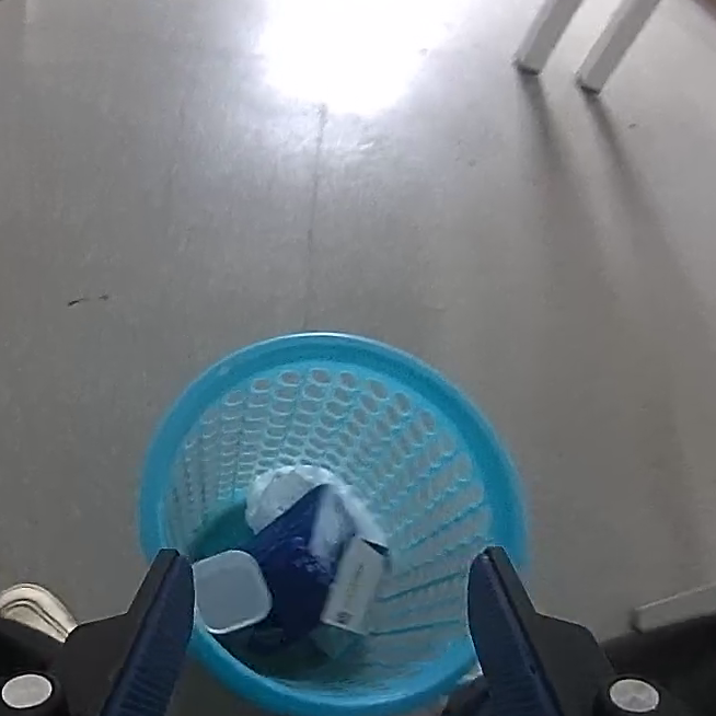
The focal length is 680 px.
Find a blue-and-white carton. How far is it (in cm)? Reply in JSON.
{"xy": [353, 589], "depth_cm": 51.4}
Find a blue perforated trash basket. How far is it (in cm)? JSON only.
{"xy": [435, 436], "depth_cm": 51.8}
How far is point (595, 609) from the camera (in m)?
0.714
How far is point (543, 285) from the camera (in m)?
0.915
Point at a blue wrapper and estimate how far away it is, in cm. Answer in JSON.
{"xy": [298, 529], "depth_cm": 59.3}
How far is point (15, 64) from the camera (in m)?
0.862
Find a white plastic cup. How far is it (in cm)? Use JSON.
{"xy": [227, 591], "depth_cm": 51.6}
